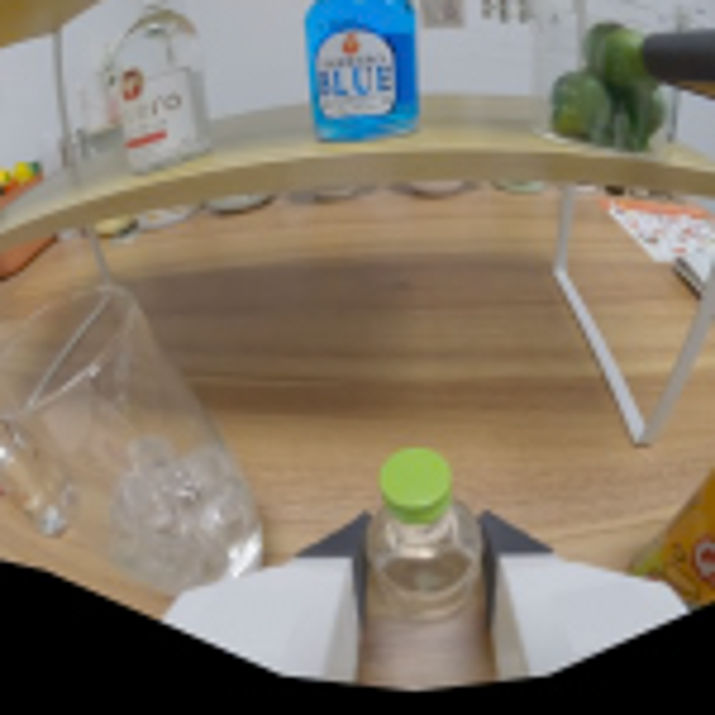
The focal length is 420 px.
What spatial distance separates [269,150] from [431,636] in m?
0.20

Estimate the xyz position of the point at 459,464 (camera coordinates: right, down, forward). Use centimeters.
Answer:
(5.3, 5.8, 21.2)

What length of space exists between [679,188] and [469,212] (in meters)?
0.39

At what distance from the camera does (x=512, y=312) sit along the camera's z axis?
1.011 ft

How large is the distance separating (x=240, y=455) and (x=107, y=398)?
153mm

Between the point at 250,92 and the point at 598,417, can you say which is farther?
the point at 250,92

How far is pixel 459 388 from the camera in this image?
0.25 metres

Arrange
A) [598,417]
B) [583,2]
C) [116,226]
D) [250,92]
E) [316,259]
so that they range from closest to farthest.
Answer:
[583,2], [598,417], [316,259], [116,226], [250,92]

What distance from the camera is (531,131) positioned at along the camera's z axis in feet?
0.43

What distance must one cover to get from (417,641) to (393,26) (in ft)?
0.76

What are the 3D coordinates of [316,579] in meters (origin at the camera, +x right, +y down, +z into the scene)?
(-0.011, 0.055, 0.092)

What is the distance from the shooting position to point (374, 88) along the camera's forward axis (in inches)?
4.43

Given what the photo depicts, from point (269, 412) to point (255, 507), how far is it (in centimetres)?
9.7

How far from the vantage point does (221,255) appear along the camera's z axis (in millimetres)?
452

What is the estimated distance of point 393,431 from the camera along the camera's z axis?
0.24m

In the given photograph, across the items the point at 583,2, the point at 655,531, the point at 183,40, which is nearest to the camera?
the point at 583,2

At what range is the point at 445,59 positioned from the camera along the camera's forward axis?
1.44 m

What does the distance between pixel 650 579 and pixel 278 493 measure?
7.18 inches

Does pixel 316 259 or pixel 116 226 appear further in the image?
pixel 116 226

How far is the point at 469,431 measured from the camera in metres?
0.23

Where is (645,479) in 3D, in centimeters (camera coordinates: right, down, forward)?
(15.1, 7.1, 17.9)

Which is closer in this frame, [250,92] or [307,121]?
[307,121]

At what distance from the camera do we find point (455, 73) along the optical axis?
1.48 meters
